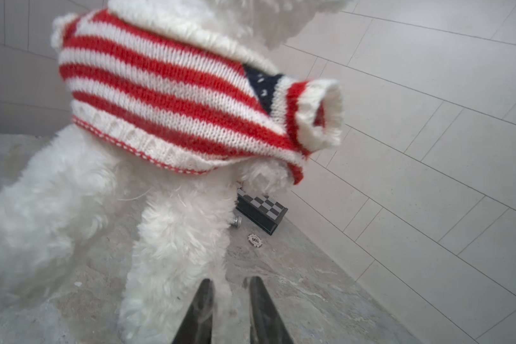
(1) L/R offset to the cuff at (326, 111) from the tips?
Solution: right: 58 mm
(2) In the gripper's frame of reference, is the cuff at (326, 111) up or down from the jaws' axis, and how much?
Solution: up: 59 mm
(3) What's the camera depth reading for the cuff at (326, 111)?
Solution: about 122 mm
